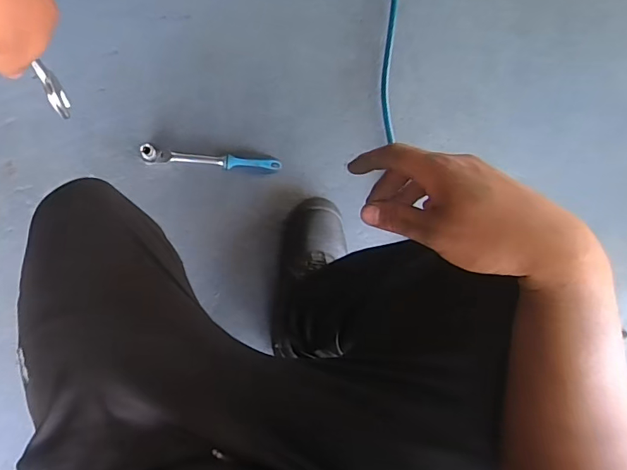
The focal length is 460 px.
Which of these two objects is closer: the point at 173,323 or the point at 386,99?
the point at 173,323

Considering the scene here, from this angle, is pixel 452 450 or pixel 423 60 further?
pixel 423 60

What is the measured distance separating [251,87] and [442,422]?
63.5cm

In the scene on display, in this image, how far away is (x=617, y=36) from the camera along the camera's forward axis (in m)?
0.975

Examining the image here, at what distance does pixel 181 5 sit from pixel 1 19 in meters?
0.643

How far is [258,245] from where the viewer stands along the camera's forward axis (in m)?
0.805

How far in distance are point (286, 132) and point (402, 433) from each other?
573 mm

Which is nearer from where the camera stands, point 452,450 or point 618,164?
point 452,450

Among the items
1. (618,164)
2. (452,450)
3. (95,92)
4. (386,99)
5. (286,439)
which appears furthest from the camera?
(618,164)

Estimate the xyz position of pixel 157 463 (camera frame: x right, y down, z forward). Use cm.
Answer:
(-14.7, 21.6, 42.0)

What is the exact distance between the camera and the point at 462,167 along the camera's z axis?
0.325 m

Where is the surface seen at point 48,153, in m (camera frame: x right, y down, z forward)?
(-0.454, -0.140, 0.746)

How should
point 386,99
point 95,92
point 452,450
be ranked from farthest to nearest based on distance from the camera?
point 386,99 > point 95,92 > point 452,450

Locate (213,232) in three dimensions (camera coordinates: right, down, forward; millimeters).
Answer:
(-175, -4, 785)

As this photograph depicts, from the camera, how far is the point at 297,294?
0.702 metres

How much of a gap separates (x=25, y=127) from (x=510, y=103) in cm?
89.6

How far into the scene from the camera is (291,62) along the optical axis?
2.751 feet

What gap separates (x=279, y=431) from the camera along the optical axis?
441 millimetres

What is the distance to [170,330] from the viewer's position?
0.452 metres

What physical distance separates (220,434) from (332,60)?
26.51 inches

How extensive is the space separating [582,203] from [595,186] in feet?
0.144

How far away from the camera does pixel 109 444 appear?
420 millimetres

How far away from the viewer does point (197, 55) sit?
0.800 metres
